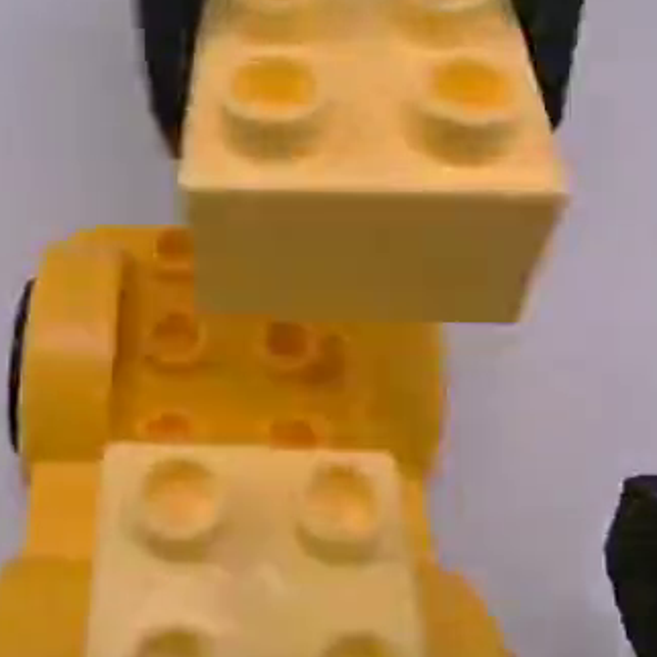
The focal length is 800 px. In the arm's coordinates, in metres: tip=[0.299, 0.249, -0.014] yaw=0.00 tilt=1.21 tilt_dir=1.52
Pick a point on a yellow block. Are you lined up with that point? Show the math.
Yellow block: at (125, 362)
Going straight down, the gripper lands at: (234, 527)
Error right in the picture ~ -0.015 m
Error up in the picture ~ 0.024 m
Picture right, in the arm's axes = (cos(yaw), sin(yaw)) = (cos(0.00), sin(0.00)) = (1.000, 0.000)
Picture up, in the arm's axes = (-sin(yaw), cos(yaw)) = (0.000, 1.000)
Move = error right * picture right + error up * picture up = -0.015 * (1.000, 0.000) + 0.024 * (0.000, 1.000) = (-0.015, 0.024) m
Target = tip + move = (0.299, 0.249) + (-0.015, 0.024) = (0.284, 0.273) m
Length of the move = sqrt((-0.015)**2 + 0.024**2) = 0.028 m
Lined up (within 0.02 m)? 0.028 >= 0.02, so no
